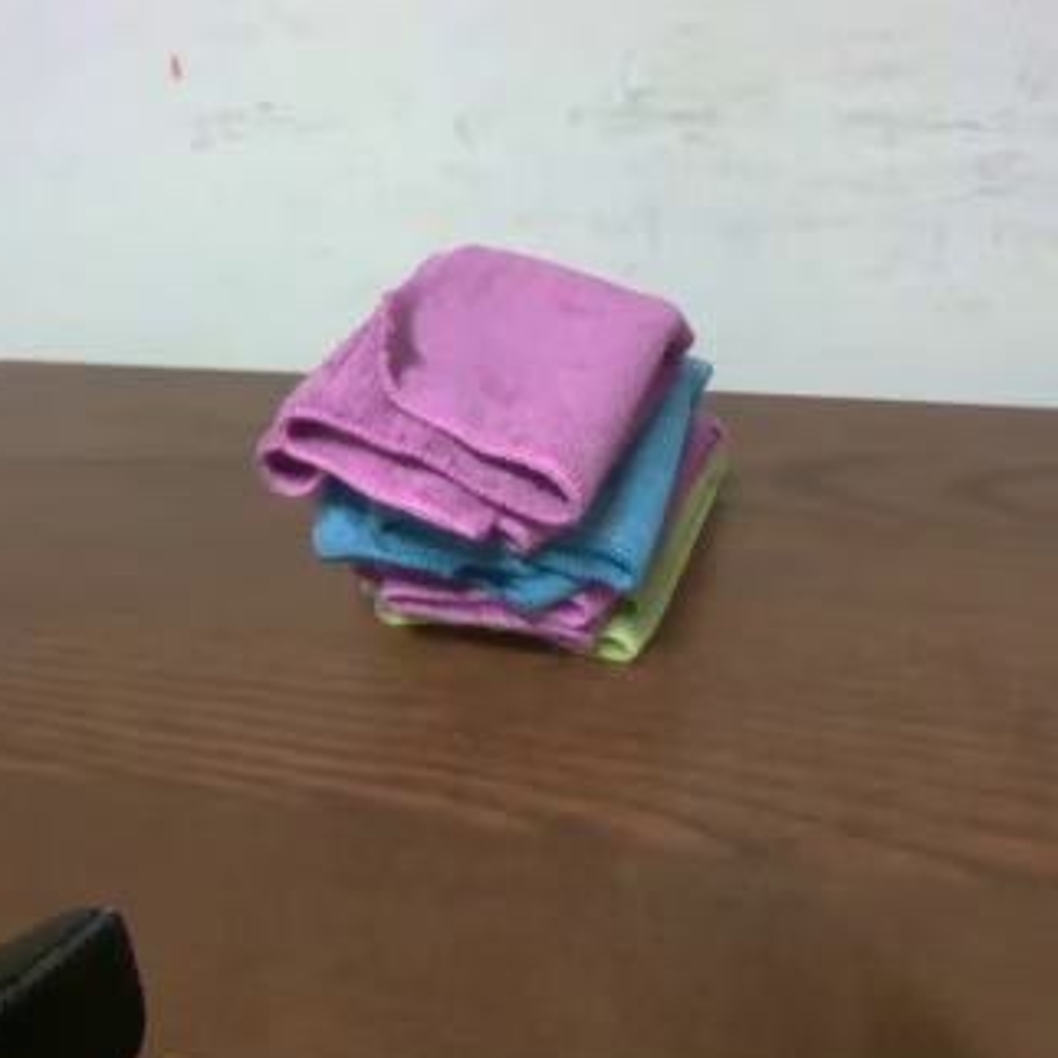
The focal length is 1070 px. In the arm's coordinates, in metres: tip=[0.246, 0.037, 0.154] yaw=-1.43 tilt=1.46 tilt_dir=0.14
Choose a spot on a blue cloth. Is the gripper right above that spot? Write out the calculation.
Blue cloth: pixel (435, 543)
Going straight down, the gripper lands: below the image
Error right in the image ≈ -0.067 m
Error up in the image ≈ 0.264 m
Image right, in the arm's axes = (cos(yaw), sin(yaw)) = (cos(-1.43), sin(-1.43)) = (0.140, -0.990)
Image up, in the arm's axes = (-sin(yaw), cos(yaw)) = (0.990, 0.140)
Move = error right × image right + error up × image up = -0.067 × (0.140, -0.990) + 0.264 × (0.990, 0.140) = (0.252, 0.103) m
Target = tip + move = (0.246, 0.037) + (0.252, 0.103) = (0.498, 0.140) m
Distance to move = √(0.252² + 0.103²) = 0.272 m
Lined up (within 0.02 m)? 0.272 ≥ 0.02, so no
